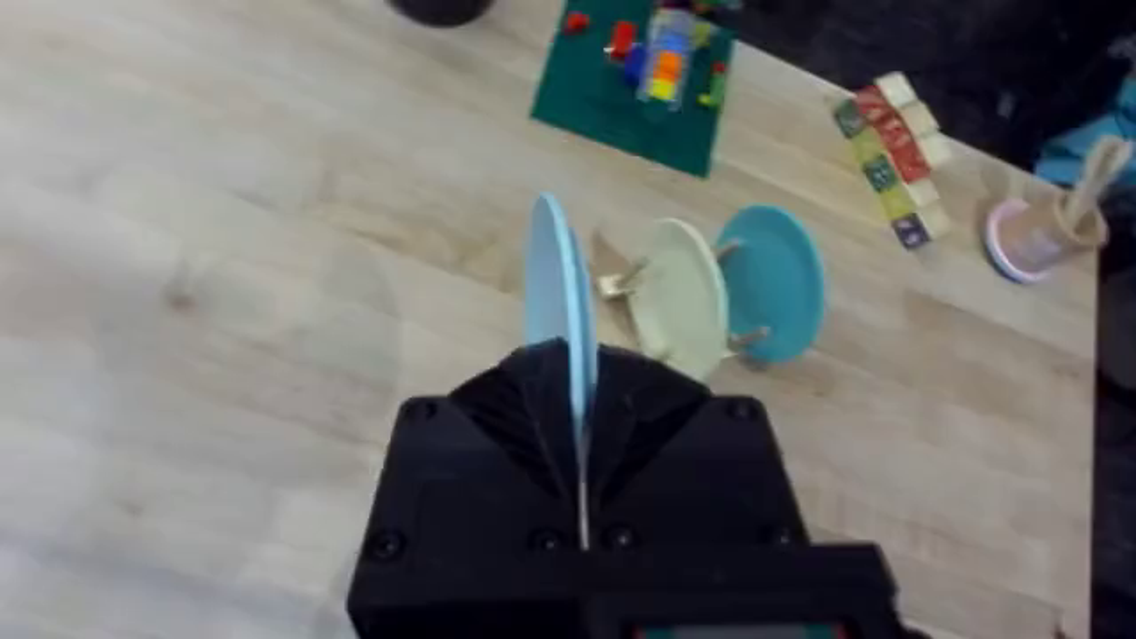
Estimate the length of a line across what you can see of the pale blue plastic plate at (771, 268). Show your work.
Physical size ≈ 10.8 cm
Edge pixels: (763, 206), (785, 359)
Size in pixels = sqrt((785 - 763)^2 + (359 - 206)^2) = 155 px
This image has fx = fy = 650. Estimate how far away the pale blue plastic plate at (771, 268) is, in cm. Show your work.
Distance = focal length * physical size / size in pixels = 650 * 10.8 / 155 = 45.3 cm
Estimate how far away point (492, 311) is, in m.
0.482
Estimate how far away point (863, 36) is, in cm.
186.8
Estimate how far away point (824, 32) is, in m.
1.833
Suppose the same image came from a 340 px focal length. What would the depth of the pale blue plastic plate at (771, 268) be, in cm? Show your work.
Distance = focal length * physical size / size in pixels = 340 * 10.8 / 155 = 23.7 cm
